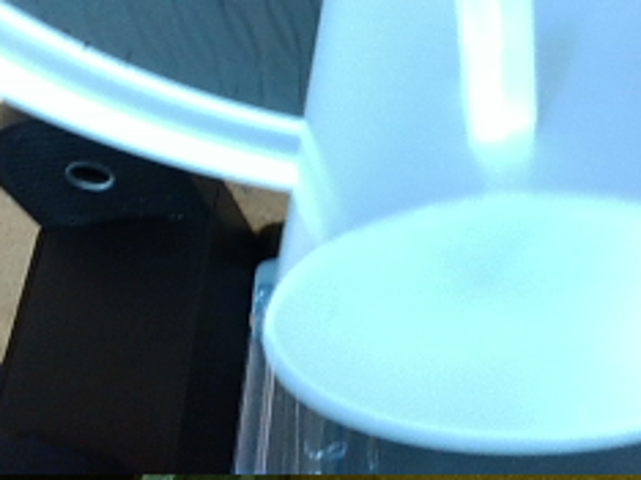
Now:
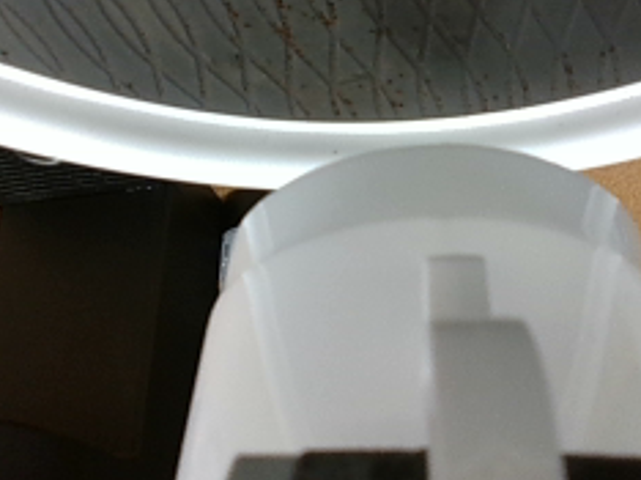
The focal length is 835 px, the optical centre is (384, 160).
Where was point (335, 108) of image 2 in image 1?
hidden
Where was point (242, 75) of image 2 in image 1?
hidden
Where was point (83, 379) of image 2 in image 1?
[119, 401]
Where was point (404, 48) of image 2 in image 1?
hidden
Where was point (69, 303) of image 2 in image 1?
[108, 325]
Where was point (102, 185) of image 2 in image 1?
[145, 211]
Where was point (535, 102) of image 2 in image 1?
hidden
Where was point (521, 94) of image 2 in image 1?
hidden
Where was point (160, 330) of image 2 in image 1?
[196, 355]
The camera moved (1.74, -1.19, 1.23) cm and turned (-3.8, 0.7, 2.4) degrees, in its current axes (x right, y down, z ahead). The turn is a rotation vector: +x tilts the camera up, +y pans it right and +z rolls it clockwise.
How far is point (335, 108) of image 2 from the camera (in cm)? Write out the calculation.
In image 1: hidden, so can't triangulate
Depth ≈ 19.2 cm
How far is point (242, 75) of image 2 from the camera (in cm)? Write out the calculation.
In image 1: hidden, so can't triangulate
Depth ≈ 18.3 cm
